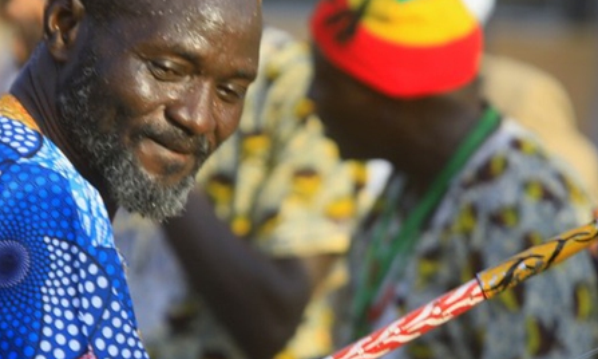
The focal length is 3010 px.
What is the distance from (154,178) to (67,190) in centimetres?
55

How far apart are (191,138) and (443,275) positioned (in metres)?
3.00

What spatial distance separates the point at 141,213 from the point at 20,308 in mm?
867

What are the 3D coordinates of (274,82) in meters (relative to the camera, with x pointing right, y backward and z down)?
(-0.07, -8.68, -0.28)

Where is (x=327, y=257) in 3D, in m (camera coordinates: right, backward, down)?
(0.08, -8.53, 0.22)

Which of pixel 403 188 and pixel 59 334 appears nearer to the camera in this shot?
pixel 59 334

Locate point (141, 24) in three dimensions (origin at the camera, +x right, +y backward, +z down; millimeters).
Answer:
(-249, -4741, -243)

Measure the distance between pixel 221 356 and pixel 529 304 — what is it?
4.10 ft

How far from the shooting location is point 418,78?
8019mm

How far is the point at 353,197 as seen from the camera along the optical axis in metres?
8.66

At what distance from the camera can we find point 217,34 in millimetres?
4774

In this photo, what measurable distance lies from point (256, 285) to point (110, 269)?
4.05 meters

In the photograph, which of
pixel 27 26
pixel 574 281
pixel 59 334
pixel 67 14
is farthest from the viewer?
pixel 27 26

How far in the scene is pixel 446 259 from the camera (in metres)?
7.82

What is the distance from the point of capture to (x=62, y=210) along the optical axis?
4273mm

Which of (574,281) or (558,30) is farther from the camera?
(558,30)

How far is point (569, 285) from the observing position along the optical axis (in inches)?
297

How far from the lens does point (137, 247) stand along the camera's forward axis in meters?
8.51

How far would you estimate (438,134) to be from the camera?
801cm

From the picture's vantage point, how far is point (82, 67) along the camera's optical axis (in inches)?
190

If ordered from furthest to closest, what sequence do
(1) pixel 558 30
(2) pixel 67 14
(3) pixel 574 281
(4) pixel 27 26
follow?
1. (1) pixel 558 30
2. (4) pixel 27 26
3. (3) pixel 574 281
4. (2) pixel 67 14

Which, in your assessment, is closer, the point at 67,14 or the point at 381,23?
the point at 67,14

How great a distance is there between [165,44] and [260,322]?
12.0 ft
